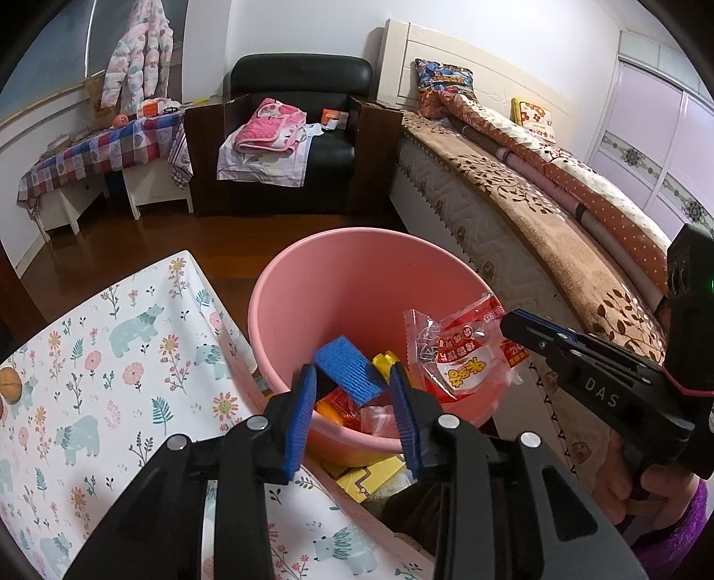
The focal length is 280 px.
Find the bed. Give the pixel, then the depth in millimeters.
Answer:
(536, 201), 553 millimeters

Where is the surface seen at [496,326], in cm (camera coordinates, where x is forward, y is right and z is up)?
(17.1, 9.7, -1.6)

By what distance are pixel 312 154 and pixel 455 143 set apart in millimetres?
554

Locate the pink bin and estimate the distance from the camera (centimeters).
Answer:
(357,286), 32.0 centimeters

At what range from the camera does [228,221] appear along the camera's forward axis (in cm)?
111.9

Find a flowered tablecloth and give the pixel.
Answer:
(112, 357)

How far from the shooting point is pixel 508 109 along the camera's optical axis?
1327 millimetres

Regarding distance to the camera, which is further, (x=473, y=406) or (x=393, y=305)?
(x=393, y=305)

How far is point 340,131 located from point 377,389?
120.3cm

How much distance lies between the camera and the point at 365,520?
0.533 ft

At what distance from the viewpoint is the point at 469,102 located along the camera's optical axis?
936mm

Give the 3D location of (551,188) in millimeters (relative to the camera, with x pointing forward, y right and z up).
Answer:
(605, 577, 336)

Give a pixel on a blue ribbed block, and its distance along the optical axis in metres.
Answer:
[348,368], 0.320 metres

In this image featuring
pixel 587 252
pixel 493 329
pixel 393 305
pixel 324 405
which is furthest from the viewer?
pixel 587 252

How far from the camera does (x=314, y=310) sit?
31.0cm

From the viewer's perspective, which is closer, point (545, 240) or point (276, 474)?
point (276, 474)

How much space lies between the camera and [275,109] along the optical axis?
39.42 inches

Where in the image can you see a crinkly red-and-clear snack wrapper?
[460, 357]

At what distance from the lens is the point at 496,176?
2.068 feet

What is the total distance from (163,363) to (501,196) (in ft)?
2.266

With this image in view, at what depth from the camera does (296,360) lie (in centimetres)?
31.5

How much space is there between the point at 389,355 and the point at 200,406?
0.219m
